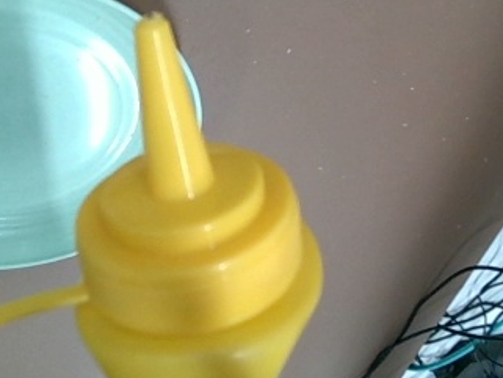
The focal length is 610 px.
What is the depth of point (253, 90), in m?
0.385
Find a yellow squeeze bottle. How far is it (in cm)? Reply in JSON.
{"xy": [201, 262], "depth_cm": 10.3}
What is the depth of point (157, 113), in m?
0.101
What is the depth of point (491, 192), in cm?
59.1
